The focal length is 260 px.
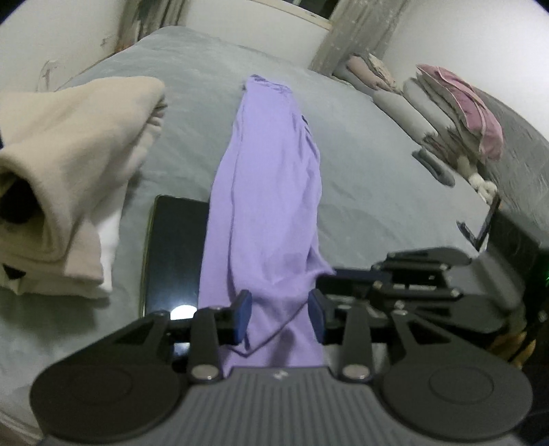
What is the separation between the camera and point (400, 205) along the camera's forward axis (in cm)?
51.4

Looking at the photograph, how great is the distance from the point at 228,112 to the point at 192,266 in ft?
1.22

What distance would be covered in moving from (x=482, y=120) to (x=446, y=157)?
0.34m

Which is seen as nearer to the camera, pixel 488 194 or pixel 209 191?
pixel 209 191

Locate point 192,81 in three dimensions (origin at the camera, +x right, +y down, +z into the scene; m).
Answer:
(-0.219, -0.375, 0.509)

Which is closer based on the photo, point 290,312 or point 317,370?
point 317,370

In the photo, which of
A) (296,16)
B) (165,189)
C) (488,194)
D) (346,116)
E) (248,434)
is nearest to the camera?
(248,434)

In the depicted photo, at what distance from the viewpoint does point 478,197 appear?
1133mm

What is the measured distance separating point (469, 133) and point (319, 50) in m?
1.98

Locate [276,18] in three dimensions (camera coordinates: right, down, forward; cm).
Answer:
(-5.9, -220.8, 189.6)

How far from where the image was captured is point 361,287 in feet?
0.64

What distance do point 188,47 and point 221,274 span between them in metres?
1.06

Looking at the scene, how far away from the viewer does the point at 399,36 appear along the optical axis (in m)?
2.04

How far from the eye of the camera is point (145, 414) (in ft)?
0.14

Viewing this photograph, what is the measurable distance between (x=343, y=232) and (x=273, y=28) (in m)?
2.68

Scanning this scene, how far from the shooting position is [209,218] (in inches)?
9.53

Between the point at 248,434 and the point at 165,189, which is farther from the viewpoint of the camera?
the point at 165,189

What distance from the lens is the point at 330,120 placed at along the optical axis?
710 mm

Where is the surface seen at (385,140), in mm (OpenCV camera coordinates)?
(396, -366, 879)

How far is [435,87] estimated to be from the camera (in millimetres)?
1147

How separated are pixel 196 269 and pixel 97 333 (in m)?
0.10

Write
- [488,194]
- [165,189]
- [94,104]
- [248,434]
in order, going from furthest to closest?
1. [488,194]
2. [165,189]
3. [94,104]
4. [248,434]

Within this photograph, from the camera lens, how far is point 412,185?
2.167 ft
